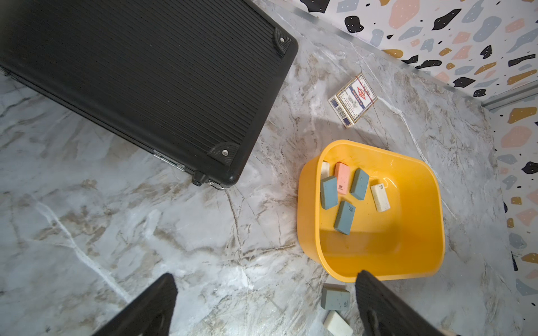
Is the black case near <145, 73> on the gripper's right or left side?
left
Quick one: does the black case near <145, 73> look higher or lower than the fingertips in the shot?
higher
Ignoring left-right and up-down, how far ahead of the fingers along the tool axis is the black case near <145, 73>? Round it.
14 centimeters
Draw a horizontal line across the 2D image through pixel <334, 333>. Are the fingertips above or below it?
above
